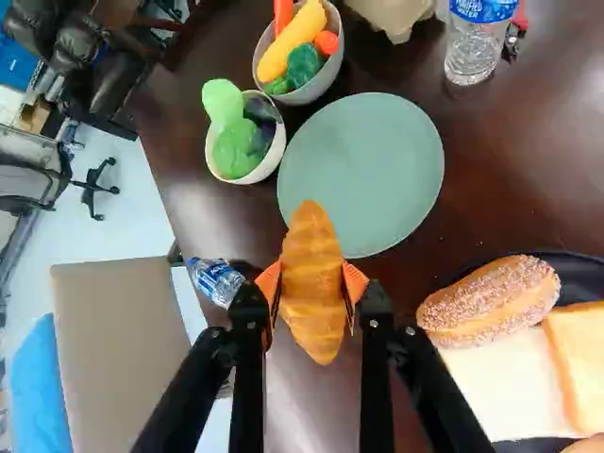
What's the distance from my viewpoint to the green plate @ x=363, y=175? Depth: 34.1 centimetres.
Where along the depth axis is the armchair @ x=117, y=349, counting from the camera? About 53.4 centimetres.
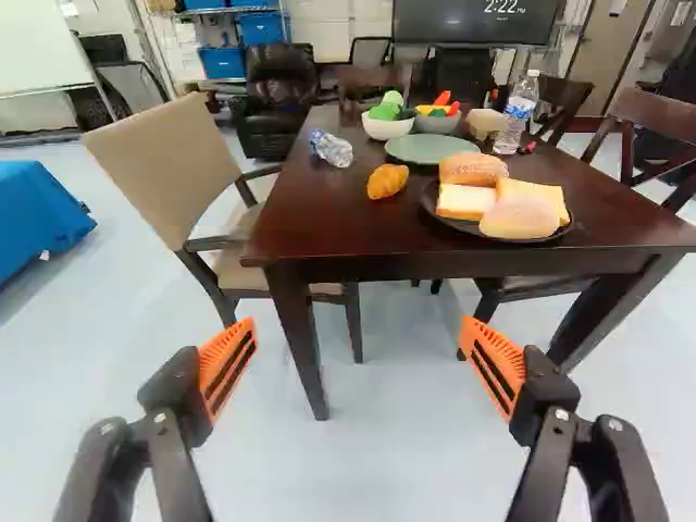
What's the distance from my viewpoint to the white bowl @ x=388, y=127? Depth: 75.6 centimetres.
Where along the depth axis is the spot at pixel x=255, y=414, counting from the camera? About 86.2 centimetres.
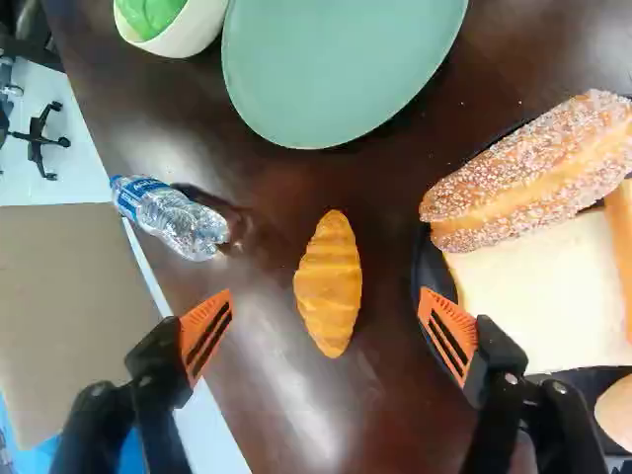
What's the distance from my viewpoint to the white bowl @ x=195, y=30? Depth: 25.9 centimetres.
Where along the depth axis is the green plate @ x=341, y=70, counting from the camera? About 22.9 centimetres.
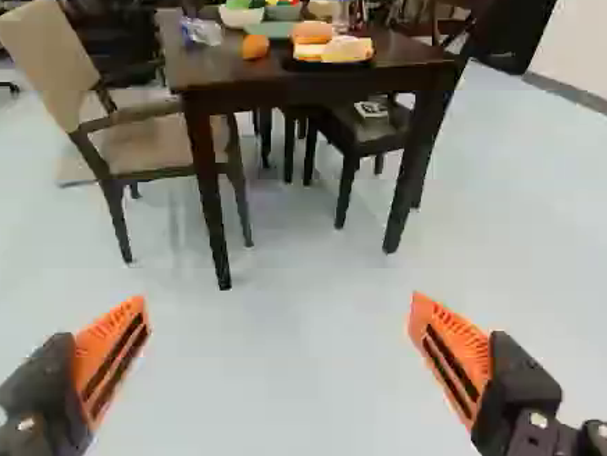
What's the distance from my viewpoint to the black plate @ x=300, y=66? Depth: 85.0 centimetres.
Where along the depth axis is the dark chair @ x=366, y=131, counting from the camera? About 124.7 centimetres.
